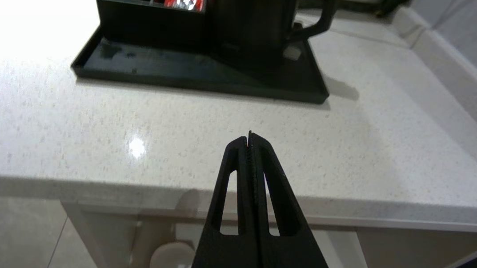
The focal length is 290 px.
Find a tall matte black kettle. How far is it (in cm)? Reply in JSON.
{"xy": [254, 32], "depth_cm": 40.6}
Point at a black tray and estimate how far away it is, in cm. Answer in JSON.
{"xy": [114, 61], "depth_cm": 40.2}
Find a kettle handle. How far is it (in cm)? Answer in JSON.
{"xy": [301, 34], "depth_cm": 41.8}
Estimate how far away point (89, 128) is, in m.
0.314
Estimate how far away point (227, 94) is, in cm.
39.3
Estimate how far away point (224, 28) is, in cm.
42.0
